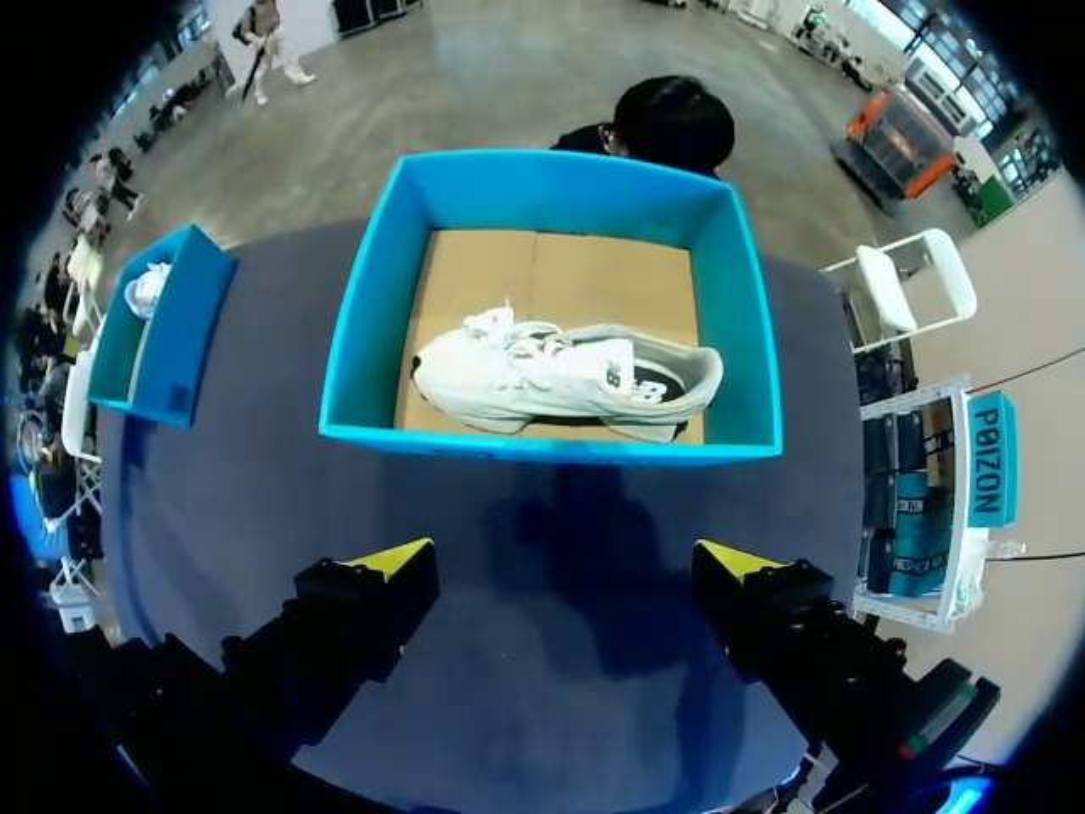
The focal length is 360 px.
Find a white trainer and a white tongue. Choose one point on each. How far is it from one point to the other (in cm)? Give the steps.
White trainer: pixel (499, 373), depth ≈ 29.9 cm
White tongue: pixel (604, 363), depth ≈ 29.2 cm
Gap across the image ≈ 8.9 cm
Depth gap = 29.9 - 29.2 = 0.7 cm
Straight-line distance = sqrt(gap across the image^2 + depth gap^2) = sqrt(8.9^2 + 0.7^2) = 8.9 cm
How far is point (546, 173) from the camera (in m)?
0.32
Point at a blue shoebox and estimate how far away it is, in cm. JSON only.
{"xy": [536, 190], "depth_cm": 34.6}
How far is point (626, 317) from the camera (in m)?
0.41
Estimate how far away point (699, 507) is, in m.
0.38
